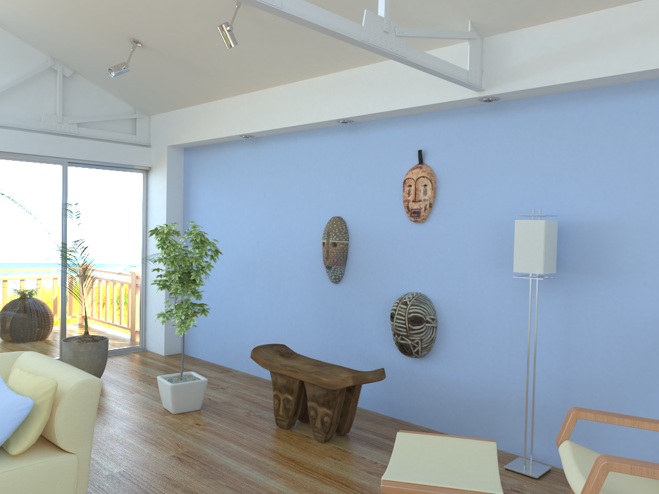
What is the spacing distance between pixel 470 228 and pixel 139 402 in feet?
9.25

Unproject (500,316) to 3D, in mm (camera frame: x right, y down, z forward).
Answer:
(1078, 437, 3602)

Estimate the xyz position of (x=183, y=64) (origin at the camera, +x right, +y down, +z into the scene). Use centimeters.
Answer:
(-124, -155, 483)

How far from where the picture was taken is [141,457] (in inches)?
132

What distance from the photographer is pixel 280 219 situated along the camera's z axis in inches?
198

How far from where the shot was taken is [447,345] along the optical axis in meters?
3.87

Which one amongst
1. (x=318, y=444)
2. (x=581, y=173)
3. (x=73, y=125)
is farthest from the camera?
(x=73, y=125)

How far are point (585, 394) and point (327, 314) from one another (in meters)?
2.04

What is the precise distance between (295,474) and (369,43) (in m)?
2.31

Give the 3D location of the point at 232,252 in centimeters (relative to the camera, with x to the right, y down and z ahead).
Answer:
(-94, 5, 552)

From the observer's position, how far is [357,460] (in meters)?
3.39

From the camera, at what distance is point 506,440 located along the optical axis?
3578 mm

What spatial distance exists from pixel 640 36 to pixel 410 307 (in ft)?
6.76

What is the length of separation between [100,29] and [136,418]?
3.10 m

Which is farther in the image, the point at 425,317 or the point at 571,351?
the point at 425,317

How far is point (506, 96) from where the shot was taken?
345 cm

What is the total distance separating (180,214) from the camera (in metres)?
6.09

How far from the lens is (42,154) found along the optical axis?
533cm

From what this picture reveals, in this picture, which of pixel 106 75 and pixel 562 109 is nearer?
pixel 562 109

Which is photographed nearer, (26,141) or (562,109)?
(562,109)

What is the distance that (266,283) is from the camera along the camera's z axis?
5165mm

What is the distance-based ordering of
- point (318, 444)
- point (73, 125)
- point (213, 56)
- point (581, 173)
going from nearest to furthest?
point (581, 173), point (318, 444), point (213, 56), point (73, 125)

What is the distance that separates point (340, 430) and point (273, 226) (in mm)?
2014
